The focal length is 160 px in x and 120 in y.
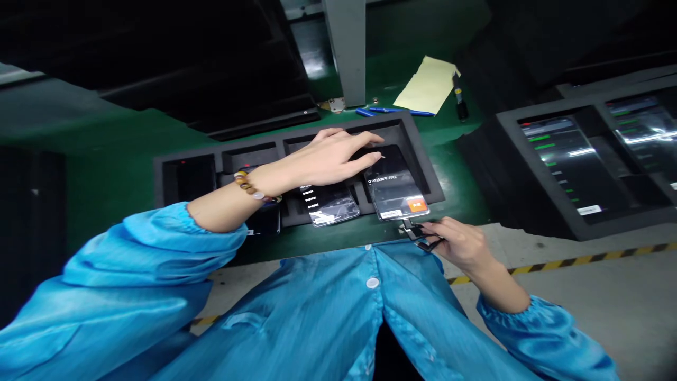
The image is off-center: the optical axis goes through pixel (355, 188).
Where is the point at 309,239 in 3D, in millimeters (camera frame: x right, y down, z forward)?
(-83, 122, 297)

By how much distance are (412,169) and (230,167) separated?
0.337 metres

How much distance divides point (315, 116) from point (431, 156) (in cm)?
24.8

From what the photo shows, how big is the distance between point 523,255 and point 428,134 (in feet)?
4.353

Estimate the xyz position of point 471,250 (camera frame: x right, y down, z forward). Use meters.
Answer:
(0.145, 0.102, 0.206)

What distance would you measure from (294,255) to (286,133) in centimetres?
29.4

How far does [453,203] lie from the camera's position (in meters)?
0.294

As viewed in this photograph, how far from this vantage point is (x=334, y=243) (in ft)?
0.952

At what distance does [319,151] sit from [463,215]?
277 mm

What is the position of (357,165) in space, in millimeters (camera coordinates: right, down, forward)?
(3, -40, 213)

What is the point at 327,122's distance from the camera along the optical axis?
33.3cm

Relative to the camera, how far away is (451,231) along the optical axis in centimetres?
19.9

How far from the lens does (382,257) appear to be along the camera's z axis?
1.052ft

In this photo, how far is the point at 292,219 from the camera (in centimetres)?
26.9

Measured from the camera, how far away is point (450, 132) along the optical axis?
323 mm

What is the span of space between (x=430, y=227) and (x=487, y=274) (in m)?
0.136

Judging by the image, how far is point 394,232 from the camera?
0.284 meters

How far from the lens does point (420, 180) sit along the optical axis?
0.266 metres

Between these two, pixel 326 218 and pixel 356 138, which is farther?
pixel 326 218
